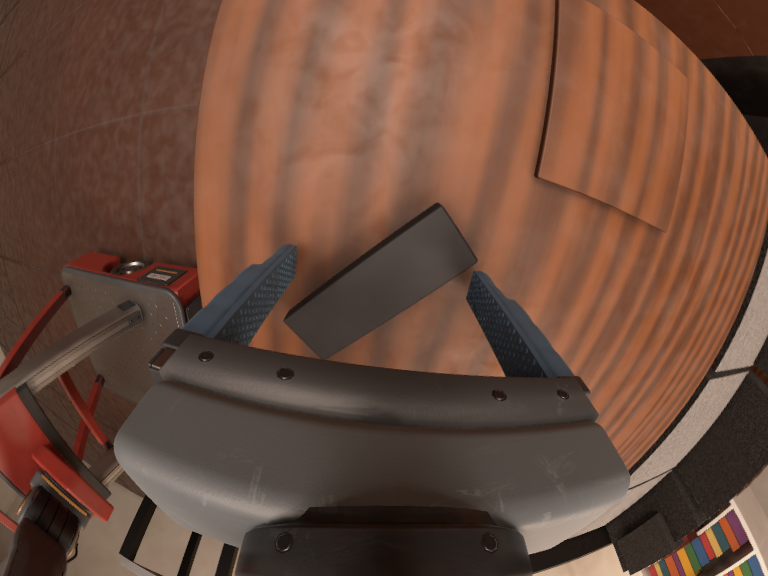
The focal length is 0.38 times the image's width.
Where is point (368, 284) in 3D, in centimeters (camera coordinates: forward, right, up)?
(20.7, -1.1, 0.2)

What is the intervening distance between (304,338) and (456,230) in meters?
0.14

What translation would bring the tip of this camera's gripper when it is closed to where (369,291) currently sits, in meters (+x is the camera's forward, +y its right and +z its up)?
(0.002, -0.011, -0.014)

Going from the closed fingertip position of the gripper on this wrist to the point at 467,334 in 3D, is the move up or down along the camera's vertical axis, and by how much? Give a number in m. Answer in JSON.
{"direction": "down", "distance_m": 0.052}

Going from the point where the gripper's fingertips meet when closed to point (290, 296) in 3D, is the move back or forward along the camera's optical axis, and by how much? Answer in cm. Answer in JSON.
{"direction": "forward", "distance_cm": 2.4}

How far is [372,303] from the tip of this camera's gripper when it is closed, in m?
0.03

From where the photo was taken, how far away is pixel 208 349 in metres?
0.07

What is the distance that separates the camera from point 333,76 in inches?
6.33

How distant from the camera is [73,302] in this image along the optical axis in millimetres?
563

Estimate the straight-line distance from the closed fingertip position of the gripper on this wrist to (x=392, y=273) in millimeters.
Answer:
7

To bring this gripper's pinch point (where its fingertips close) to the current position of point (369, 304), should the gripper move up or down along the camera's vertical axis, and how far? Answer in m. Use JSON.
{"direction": "down", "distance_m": 0.023}

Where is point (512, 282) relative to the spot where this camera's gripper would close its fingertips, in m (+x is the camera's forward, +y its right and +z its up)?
(0.018, 0.107, -0.007)

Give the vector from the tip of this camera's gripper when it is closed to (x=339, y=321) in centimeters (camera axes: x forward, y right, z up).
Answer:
(1.2, -3.5, -3.7)

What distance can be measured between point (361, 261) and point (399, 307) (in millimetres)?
45

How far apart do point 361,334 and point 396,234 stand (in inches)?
3.26

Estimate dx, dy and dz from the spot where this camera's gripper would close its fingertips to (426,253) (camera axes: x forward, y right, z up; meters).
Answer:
(-0.011, 0.029, 0.013)

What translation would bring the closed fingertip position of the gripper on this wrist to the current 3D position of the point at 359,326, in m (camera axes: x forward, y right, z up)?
(0.014, -0.019, -0.041)

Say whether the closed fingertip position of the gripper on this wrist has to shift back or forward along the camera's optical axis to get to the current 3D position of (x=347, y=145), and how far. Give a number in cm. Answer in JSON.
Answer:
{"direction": "back", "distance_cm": 2.5}

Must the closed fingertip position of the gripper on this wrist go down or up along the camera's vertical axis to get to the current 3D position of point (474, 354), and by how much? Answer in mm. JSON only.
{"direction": "down", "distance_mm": 73}

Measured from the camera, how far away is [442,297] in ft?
0.76
